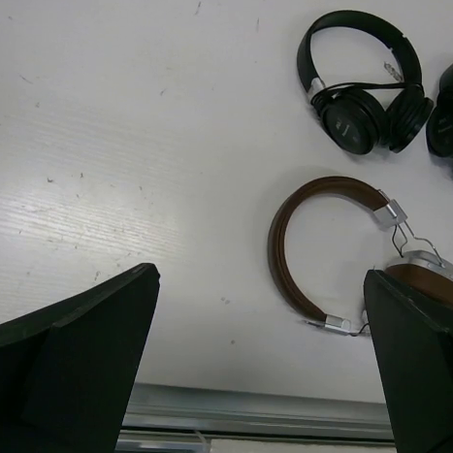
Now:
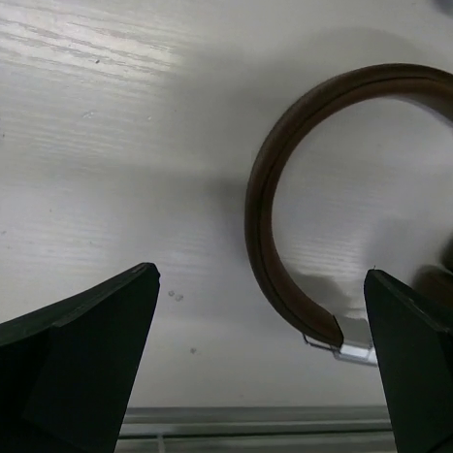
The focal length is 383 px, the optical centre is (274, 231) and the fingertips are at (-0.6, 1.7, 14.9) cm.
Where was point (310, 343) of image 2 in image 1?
[307, 322]
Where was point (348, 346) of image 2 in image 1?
[330, 321]
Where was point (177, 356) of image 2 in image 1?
[222, 346]
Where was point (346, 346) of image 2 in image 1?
[328, 323]
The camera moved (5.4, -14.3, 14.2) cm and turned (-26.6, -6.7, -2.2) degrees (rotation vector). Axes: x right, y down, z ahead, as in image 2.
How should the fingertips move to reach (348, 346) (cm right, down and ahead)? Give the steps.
In image 1: (330, 321)
Lens distortion: small
With the camera's turn undone = (330, 321) rotated by (26.6, 6.7, 2.2) degrees = (377, 143)
Shift in y = 143 - 346 = -203 px
Pixels from centre = 143 - 231 = -88 px
Depth = (focal length * move down - pixels from centre * move ahead) / shift = (383 * (-14.3) - (-88) * 14.2) / (-203) = (-5476.9 - (-1249.6)) / (-203) = -4227.3 / (-203) = 20.8 cm
Right of the camera = (x - centre x) * depth / focal length = (348 - 274) * 20.8 / 383 = 4.0 cm
Down from the camera = (y - centre y) * depth / focal length = (346 - 231) * 20.8 / 383 = 6.2 cm
Offset = (right, down, depth) - fingertips = (4.0, 6.2, 20.8) - (-0.6, 1.7, 14.9) = (4.6, 4.5, 5.9) cm
Between the fingers? no
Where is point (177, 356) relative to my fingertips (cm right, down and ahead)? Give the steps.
In image 1: (222, 346)
Lens distortion: small
With the camera's turn undone = (222, 346) rotated by (26.6, 6.7, 2.2) degrees = (268, 163)
Shift in y = 163 - 356 = -193 px
Pixels from centre = 163 - 231 = -68 px
Depth = (focal length * move down - pixels from centre * move ahead) / shift = (383 * (-14.3) - (-68) * 14.2) / (-193) = (-5476.9 - (-965.6)) / (-193) = -4511.3 / (-193) = 23.4 cm
Right of the camera = (x - centre x) * depth / focal length = (177 - 274) * 23.4 / 383 = -5.9 cm
Down from the camera = (y - centre y) * depth / focal length = (356 - 231) * 23.4 / 383 = 7.6 cm
Offset = (right, down, depth) - fingertips = (-5.9, 7.6, 23.4) - (-0.6, 1.7, 14.9) = (-5.3, 5.9, 8.5) cm
Between the fingers? no
